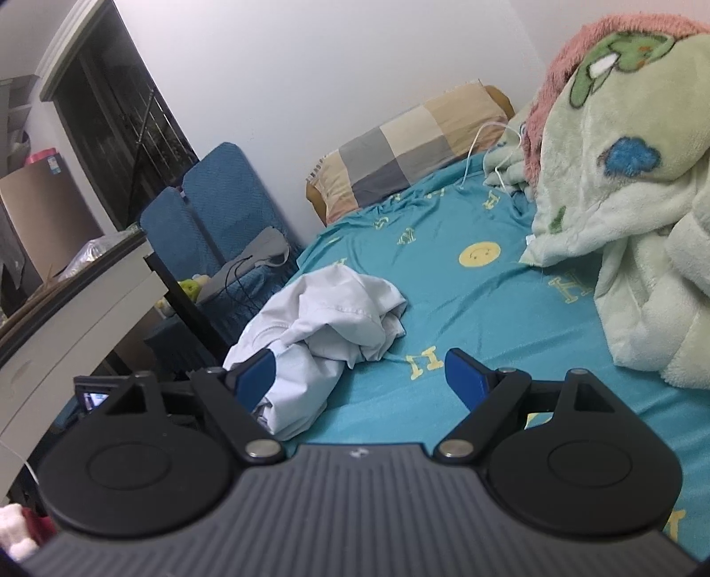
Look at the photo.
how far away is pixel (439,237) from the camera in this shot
61.0 centimeters
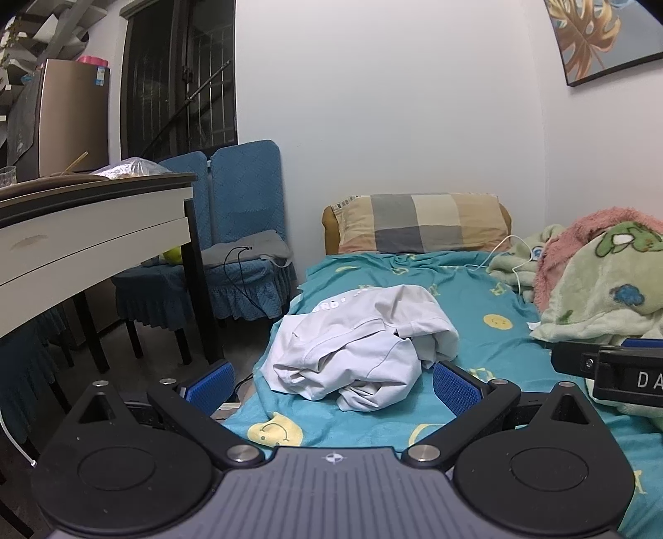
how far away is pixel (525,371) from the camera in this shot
43.0 centimeters
